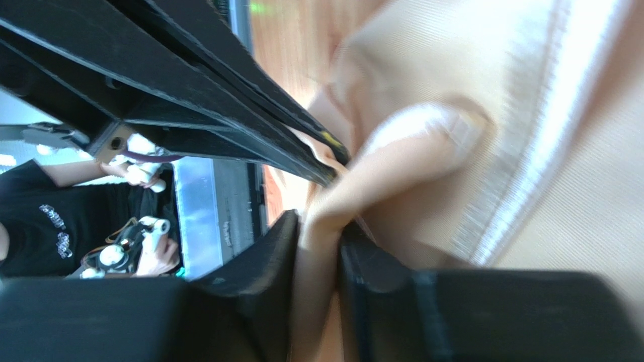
**Question:** Can you tell how far the spot at [605, 41] is from the camera, in mm? A rough figure will do. Number only.
**Answer:** 68

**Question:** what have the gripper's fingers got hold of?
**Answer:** a fold of beige fabric

**Question:** How much further away from here is the spot at [339, 305] than the spot at [487, 29], in mm? A rough figure will do. Number only.
**Answer:** 26

**Question:** Estimate the distance that separates the spot at [605, 41] and the black shirt at [37, 218]. (in mm) A rough figure will do. Number only.
**Answer:** 1154

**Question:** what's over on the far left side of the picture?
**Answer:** it's a person in dark clothes with devices in their hands.

**Question:** In this image, which is closer: the black shirt at [37, 218] or the spot at [112, 149]?
**Answer:** spot at [112, 149]

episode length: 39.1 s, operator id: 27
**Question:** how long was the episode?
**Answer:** 39.1 s

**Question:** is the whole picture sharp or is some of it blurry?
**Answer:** a lot of it is soft and blurry, especially the dark shapes along the bottom edge.

